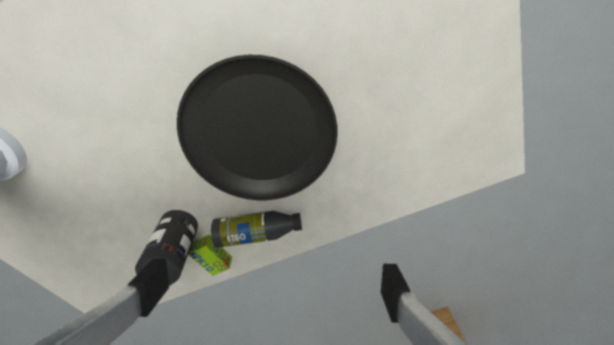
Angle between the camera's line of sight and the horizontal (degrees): 57
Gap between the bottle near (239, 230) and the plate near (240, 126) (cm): 2.6
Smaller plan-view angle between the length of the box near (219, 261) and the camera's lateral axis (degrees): 62
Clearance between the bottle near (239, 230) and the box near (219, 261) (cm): 2.2
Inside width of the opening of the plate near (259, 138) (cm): 21.7
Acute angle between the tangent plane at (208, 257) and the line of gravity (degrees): 89
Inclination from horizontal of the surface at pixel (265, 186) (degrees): 30
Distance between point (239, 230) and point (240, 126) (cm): 17.0
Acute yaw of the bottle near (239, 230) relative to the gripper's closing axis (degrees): 8
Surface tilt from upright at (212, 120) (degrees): 90
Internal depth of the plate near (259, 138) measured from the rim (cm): 1.8
